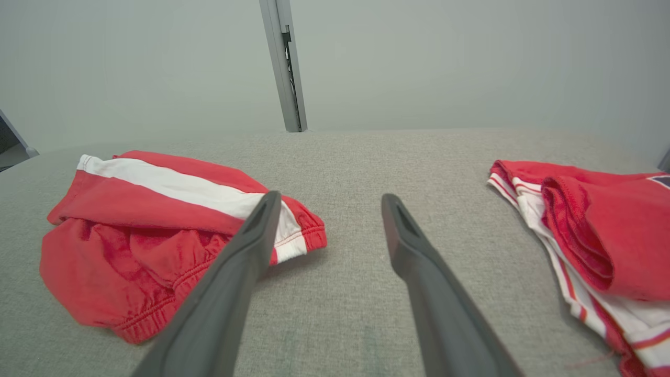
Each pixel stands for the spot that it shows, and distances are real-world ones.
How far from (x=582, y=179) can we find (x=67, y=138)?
1259 millimetres

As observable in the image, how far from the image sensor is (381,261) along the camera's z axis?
193mm

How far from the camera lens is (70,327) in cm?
17.1

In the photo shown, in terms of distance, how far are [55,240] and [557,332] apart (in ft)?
1.135

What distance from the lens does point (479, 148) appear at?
0.329 m

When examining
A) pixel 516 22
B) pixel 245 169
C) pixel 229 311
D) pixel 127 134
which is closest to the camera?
pixel 229 311

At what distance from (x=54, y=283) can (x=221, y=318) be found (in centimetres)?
19.6

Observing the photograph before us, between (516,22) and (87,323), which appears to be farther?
(516,22)

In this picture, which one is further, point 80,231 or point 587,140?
point 587,140

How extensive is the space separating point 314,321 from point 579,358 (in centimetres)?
15.3

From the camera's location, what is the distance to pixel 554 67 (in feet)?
1.805

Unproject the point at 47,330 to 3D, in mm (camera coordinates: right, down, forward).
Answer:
(-203, 104, 171)

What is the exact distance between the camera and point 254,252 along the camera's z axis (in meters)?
0.077

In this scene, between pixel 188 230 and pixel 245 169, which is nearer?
pixel 188 230

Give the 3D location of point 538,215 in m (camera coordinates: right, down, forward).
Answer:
(0.172, 0.025, 0.207)

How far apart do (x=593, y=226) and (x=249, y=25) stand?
2.275ft

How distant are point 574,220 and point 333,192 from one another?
0.196m

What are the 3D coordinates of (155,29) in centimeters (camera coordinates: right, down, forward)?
(-42.7, -38.1, 61.0)

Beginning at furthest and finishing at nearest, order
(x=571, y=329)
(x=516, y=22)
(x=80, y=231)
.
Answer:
(x=516, y=22) > (x=80, y=231) > (x=571, y=329)

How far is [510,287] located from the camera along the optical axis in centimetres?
16.9

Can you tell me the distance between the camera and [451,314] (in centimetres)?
6.1

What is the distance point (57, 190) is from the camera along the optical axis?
0.332 meters

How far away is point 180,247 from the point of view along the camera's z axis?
16.5cm
